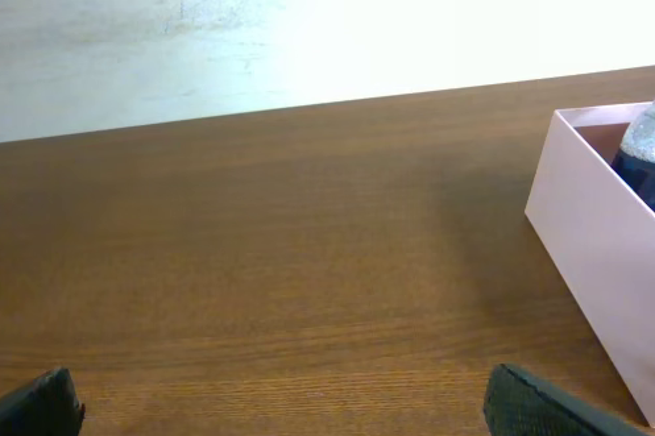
Please say if the box at (633, 272) is on the left or right of the tool. Answer: right
What is the remaining forward travel for the fingers to reach the box at (633, 272), in cm? No need to be exact. Answer: approximately 13 cm
